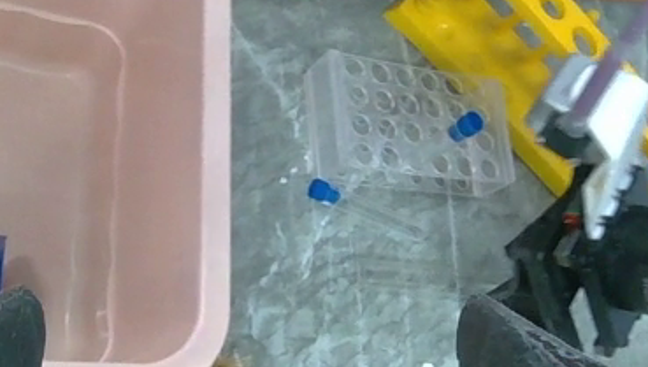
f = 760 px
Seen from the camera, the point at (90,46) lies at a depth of 0.40 m.
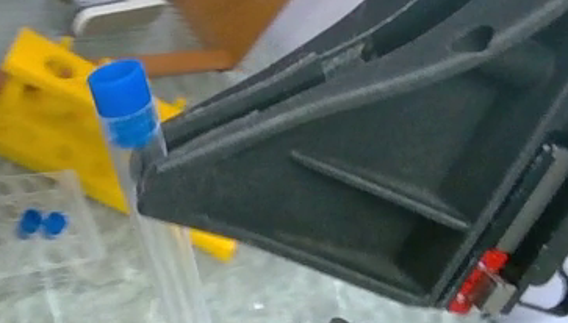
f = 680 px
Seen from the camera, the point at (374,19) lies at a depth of 0.18 m.
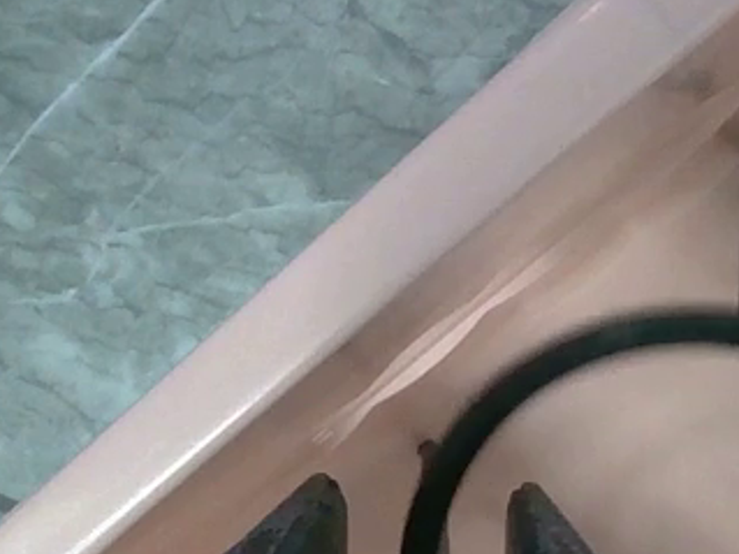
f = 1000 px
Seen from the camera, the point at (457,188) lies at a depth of 0.12 m.
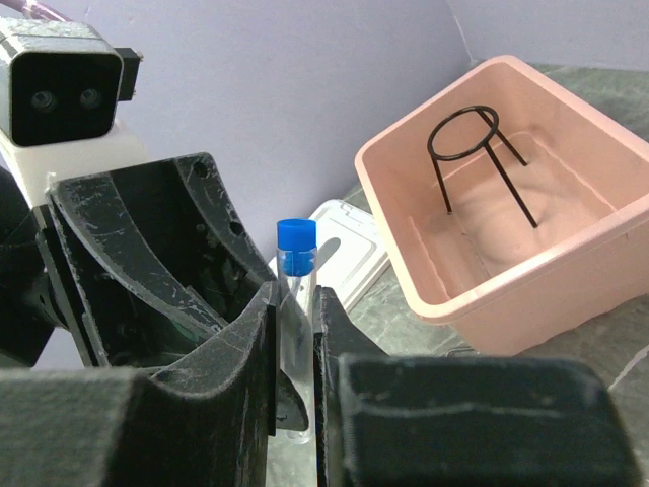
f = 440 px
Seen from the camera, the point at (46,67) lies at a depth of 0.16 m.
